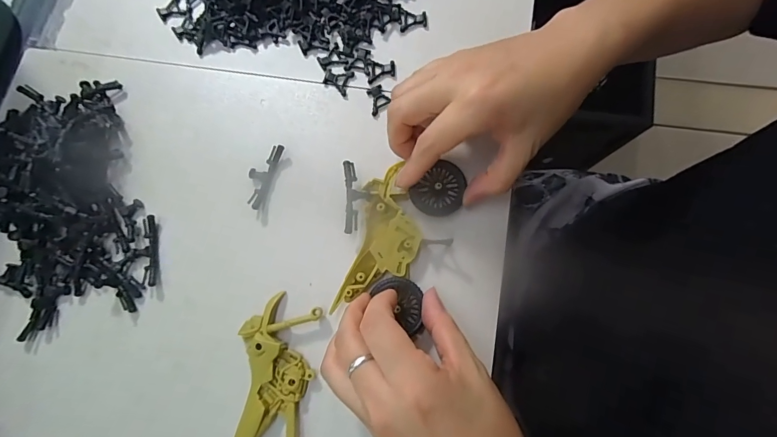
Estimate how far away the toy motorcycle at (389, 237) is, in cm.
25.7
